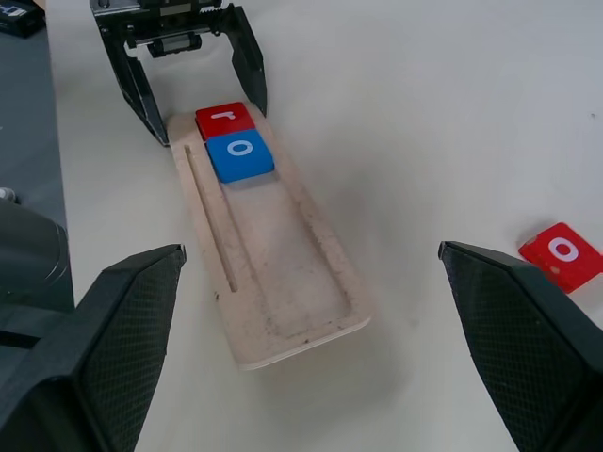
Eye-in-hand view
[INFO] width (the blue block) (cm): 3.4
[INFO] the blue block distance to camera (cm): 22.3
